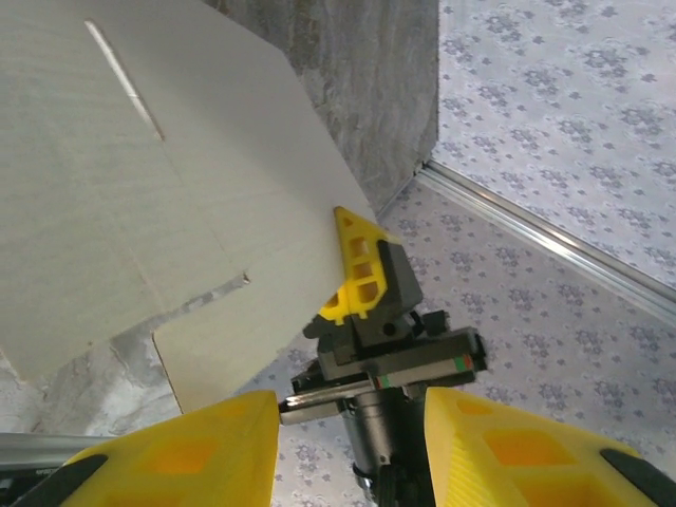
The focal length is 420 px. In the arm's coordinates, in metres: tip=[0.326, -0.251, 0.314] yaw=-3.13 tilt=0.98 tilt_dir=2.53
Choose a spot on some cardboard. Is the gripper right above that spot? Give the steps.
Cardboard: pixel (134, 210)
Spot straight below the gripper: (212, 293)
Gap right in the image ≈ -0.002 m
Gap up in the image ≈ 0.024 m
Image right, in the arm's axes = (cos(yaw), sin(yaw)) = (cos(-3.13), sin(-3.13)) = (-1.000, -0.012)
Image up, in the arm's axes = (-sin(yaw), cos(yaw)) = (0.012, -1.000)
Move = gap right × image right + gap up × image up = -0.002 × (-1.000, -0.012) + 0.024 × (0.012, -1.000) = (0.002, -0.024) m
Target = tip + move = (0.326, -0.251) + (0.002, -0.024) = (0.328, -0.275) m
Distance to move = √(0.002² + (-0.024)²) = 0.024 m
Lined up (within 0.02 m)? 0.024 ≥ 0.02, so no
